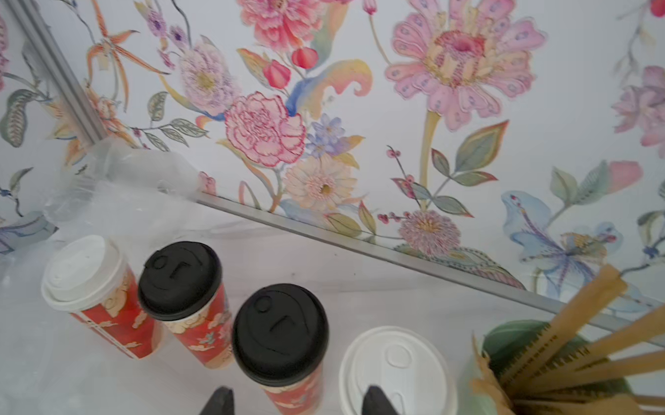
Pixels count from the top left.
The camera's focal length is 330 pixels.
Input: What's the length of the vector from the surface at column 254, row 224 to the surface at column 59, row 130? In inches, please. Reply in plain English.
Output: Going straight from the surface at column 254, row 224 to the surface at column 59, row 130 covers 18.5 inches.
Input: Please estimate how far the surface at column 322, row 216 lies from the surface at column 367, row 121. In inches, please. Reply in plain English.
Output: In the real scene, the surface at column 322, row 216 and the surface at column 367, row 121 are separated by 8.0 inches, point to point.
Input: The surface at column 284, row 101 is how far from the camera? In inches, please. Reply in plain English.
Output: The camera is separated from the surface at column 284, row 101 by 19.6 inches.
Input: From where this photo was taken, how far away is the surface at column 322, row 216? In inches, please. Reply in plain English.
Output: The surface at column 322, row 216 is at a depth of 24.2 inches.
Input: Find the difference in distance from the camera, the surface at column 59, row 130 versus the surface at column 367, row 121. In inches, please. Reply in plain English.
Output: The front-to-back separation from the surface at column 367, row 121 back to the surface at column 59, row 130 is 7.0 inches.
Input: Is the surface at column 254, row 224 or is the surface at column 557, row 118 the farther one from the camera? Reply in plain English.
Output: Between the surface at column 254, row 224 and the surface at column 557, row 118, the object deeper in the scene is the surface at column 254, row 224.
